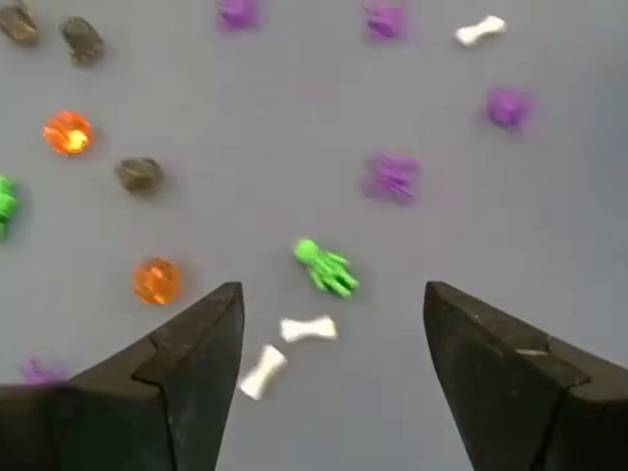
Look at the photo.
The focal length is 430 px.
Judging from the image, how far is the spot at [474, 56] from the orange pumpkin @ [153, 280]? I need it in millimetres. 214 millimetres
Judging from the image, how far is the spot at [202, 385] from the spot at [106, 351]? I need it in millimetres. 164 millimetres
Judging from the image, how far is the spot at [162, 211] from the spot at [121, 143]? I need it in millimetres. 50 millimetres
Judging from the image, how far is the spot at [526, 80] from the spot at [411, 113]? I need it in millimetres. 67 millimetres
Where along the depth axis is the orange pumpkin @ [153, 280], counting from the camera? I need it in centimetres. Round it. 21 centimetres
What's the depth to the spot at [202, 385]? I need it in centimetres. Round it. 7 centimetres
